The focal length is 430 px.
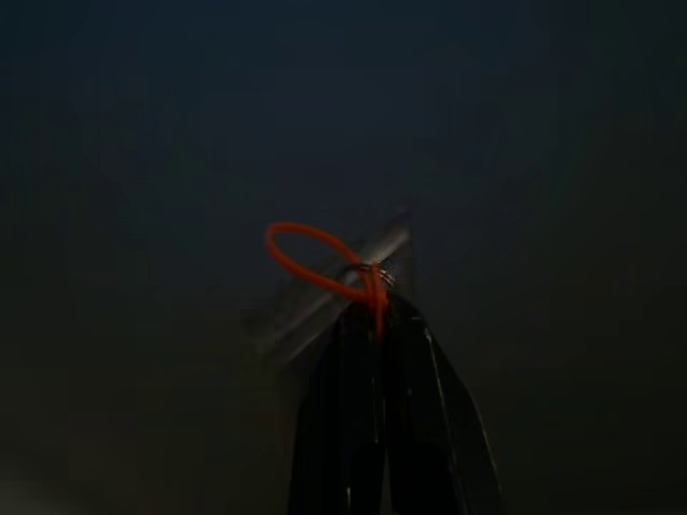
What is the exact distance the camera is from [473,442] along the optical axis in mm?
72

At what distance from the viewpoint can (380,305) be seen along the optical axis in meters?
0.101

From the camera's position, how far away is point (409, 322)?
0.299ft

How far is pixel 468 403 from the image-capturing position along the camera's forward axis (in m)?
0.079

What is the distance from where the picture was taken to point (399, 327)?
0.287 feet

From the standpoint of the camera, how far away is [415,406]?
0.073 meters
